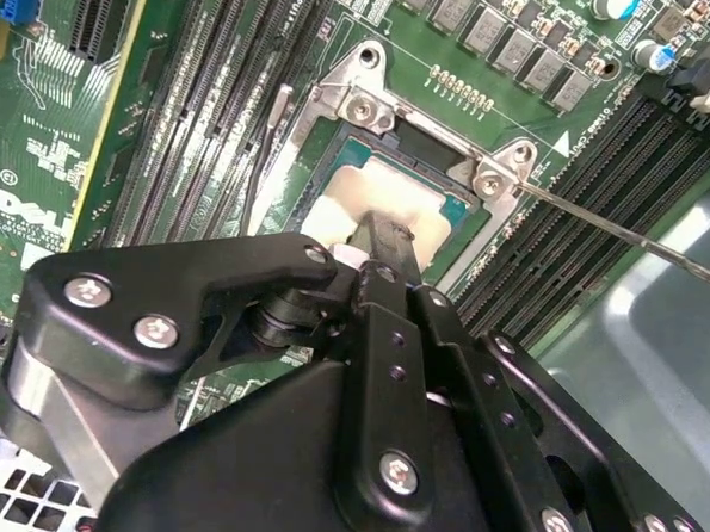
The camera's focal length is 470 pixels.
farther from lens, the spot at [407, 525] or the spot at [136, 189]: spot at [136, 189]
lens-to-spot at [284, 63] distance (inches): 5.3
the cpu at [388, 193] depth estimate (inches): 5.8
the spot at [547, 211] distance from lens (inches): 6.2
